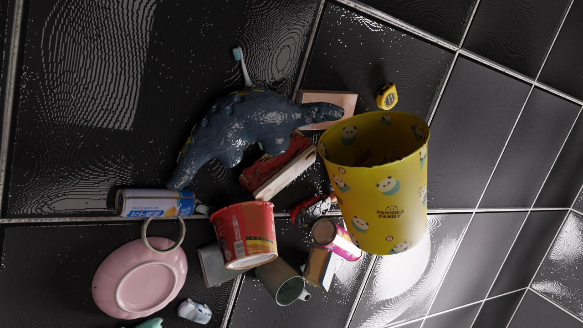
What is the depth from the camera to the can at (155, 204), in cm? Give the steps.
Edges: (114, 202), (195, 202)
True span across the line of sight ≈ 14.9 cm
Span in the image = 195 - 114 = 81 px
Focal length ≈ 420 px
Depth = focal length · true span / span in the image = 420 · 14.9 / 81 = 77.3 cm
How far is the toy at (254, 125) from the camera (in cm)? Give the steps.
Edges: (171, 176), (344, 115)
True span across the line of sight ≈ 33.8 cm
Span in the image = √((344 - 171)² + (176 - 115)²) = 183 px
Depth = focal length · true span / span in the image = 420 · 33.8 / 183 = 77.6 cm
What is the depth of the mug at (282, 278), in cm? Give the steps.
Edges: (274, 259), (306, 301)
True span across the line of sight ≈ 13.0 cm
Span in the image = √((306 - 274)² + (301 - 259)²) = 53 px
Depth = focal length · true span / span in the image = 420 · 13.0 / 53 = 103.0 cm
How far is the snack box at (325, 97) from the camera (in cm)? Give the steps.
Edges: (295, 100), (356, 102)
True span across the line of sight ≈ 13.7 cm
Span in the image = √((356 - 295)² + (102 - 100)²) = 61 px
Depth = focal length · true span / span in the image = 420 · 13.7 / 61 = 94.3 cm
